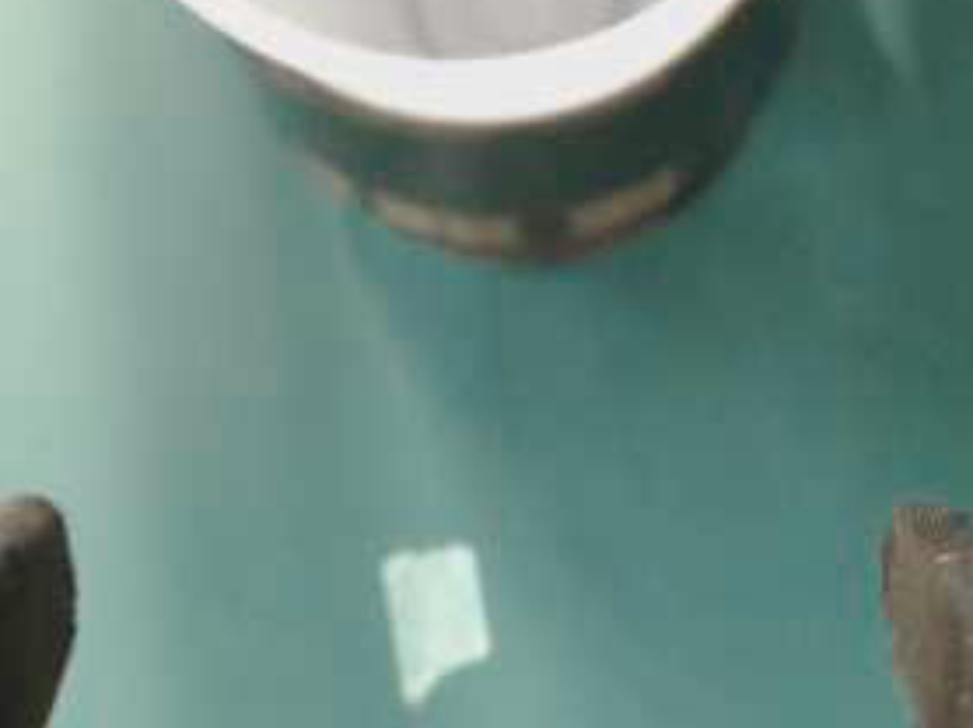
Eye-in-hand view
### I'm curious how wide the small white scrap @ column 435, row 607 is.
Approx. 12 millimetres.

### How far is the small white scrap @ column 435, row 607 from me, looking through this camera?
Approx. 297 millimetres.

